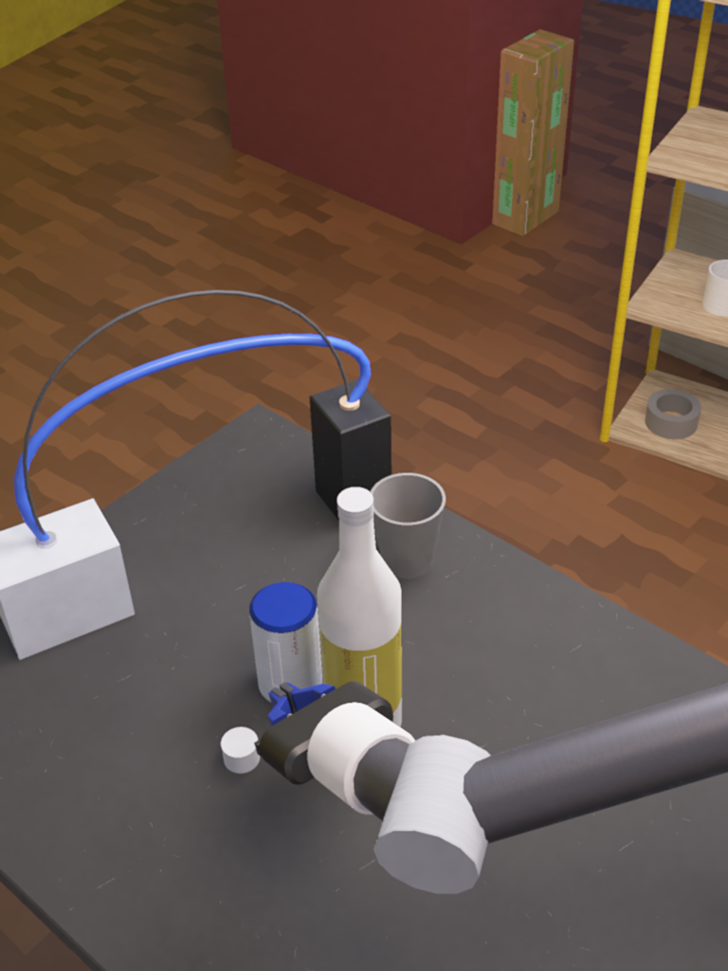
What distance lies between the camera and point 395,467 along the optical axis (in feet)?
8.615

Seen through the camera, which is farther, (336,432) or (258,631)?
(336,432)

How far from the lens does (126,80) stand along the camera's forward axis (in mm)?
4065

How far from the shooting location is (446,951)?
1.077 m

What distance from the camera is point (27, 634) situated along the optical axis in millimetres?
1312

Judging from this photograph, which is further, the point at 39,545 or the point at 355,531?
the point at 39,545

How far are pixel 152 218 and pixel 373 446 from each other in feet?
7.212

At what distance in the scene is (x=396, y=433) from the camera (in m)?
2.706

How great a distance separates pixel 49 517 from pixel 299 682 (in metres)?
0.325

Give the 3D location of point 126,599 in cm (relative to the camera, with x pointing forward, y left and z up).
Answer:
(135.2, 25.6, -12.3)

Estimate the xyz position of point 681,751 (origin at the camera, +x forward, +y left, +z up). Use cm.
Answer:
(85.0, -21.5, -18.0)

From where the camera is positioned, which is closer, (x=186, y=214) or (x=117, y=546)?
(x=117, y=546)

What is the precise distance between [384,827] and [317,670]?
401mm

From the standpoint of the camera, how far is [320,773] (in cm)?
96.5

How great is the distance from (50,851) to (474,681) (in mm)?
447

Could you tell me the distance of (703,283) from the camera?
99.31 inches

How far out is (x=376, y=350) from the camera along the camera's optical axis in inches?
115.50
